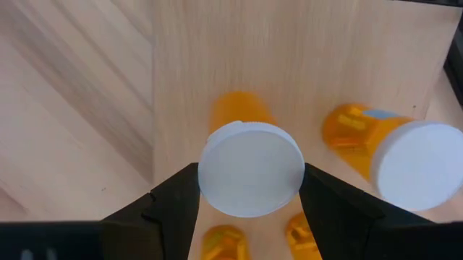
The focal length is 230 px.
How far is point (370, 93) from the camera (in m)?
0.165
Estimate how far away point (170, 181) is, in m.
0.082
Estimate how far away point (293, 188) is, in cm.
9.5
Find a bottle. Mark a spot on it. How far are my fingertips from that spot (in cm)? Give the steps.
Where the fingertips would meet: at (251, 171), depth ≈ 10.9 cm
Bottle: at (249, 165), depth ≈ 9.0 cm
Forward = object depth − fingertip depth = 9.0 − 10.9 = -1.9 cm
Right of the fingertips ≈ -0.3 cm
Down from the fingertips ≈ -0.5 cm
Straight-line distance = √(forward² + right² + down²) = √((-1.9)² + (-0.3)² + (-0.5)²) = 2.0 cm
